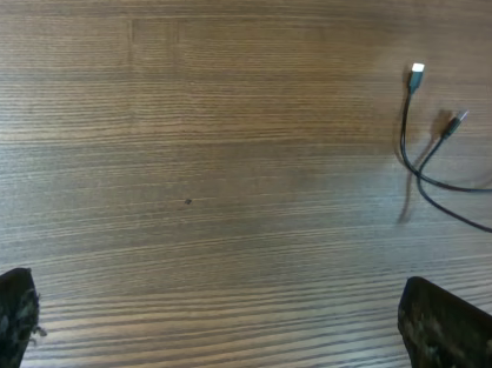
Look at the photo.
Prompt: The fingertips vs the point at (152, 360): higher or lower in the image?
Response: Higher.

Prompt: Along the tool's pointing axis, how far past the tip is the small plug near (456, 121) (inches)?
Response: 11.0 in.

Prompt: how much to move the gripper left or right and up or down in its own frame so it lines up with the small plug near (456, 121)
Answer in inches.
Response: Right by 9.0 in; down by 2.4 in.

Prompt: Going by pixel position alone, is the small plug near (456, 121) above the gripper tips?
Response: Yes.

